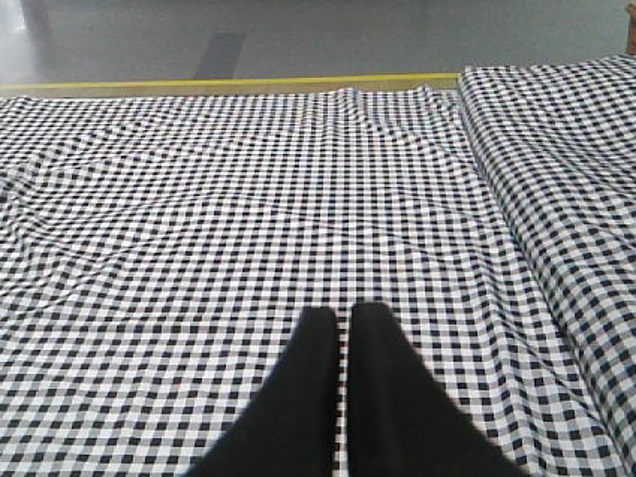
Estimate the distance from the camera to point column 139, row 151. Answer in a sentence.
I'd estimate 127.3 cm.

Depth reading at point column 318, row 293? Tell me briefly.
89.5 cm or so.

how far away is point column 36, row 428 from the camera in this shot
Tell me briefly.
Maybe 72.9 cm.

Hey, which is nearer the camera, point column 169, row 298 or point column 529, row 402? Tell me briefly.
Should be point column 529, row 402.

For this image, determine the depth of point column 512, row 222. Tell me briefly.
Roughly 97.5 cm.

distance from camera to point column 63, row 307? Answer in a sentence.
It's 90.0 cm away.

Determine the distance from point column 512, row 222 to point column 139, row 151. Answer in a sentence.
They're about 64.9 cm apart.

